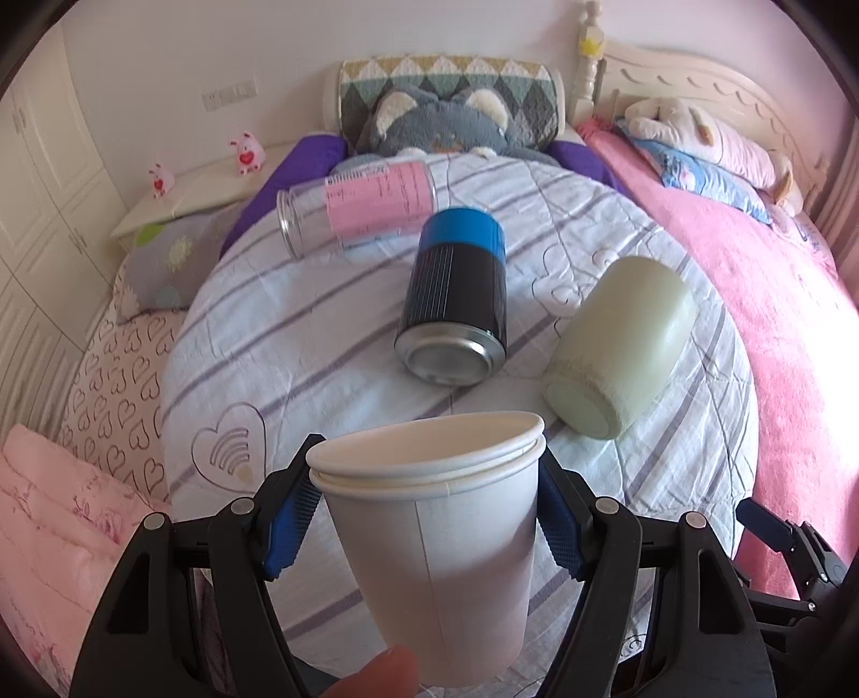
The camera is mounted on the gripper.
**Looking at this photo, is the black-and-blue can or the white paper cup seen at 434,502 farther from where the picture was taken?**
The black-and-blue can

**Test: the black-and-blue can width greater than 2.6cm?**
Yep

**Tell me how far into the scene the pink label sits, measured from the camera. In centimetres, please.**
Approx. 24.8cm

